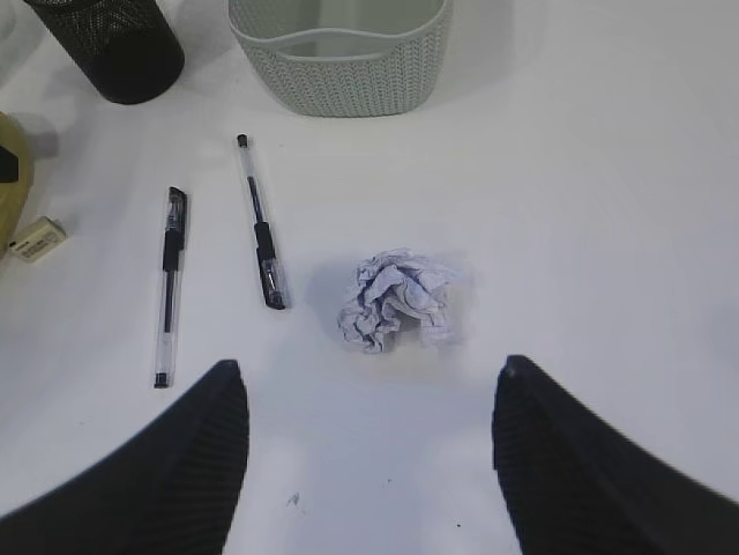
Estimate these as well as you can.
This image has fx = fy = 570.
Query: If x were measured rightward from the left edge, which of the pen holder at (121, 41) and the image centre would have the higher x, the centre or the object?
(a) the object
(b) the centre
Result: b
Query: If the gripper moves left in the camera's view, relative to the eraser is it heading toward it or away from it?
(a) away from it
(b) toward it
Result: b
